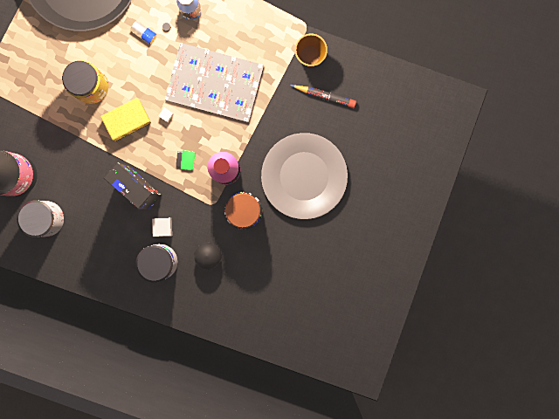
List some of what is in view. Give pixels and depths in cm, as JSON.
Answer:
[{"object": "plate", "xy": [304, 175], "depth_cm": 230.8}, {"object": "bottle", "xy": [224, 168], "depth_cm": 213.1}]

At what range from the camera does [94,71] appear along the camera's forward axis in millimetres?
2175

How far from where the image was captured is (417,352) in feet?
9.830

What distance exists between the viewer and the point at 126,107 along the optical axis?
7.456 ft

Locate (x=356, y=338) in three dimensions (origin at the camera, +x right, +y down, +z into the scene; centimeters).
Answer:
(16.1, 26.8, 231.0)

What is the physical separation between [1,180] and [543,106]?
1.565 meters

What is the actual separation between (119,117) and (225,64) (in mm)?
246

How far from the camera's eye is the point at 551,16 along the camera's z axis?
300.4cm

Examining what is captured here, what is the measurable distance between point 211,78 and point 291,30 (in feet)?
0.640

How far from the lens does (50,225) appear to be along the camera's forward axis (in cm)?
220.2

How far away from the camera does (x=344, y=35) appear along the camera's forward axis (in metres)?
3.004

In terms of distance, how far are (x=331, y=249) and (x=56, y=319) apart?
0.608 metres

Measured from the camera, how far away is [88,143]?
7.589 feet

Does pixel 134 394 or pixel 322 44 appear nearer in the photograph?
pixel 134 394

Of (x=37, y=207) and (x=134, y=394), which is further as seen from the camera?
(x=37, y=207)

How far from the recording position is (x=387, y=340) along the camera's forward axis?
90.93 inches

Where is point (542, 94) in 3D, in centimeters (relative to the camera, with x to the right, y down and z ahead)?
(71.3, -31.1, 300.2)
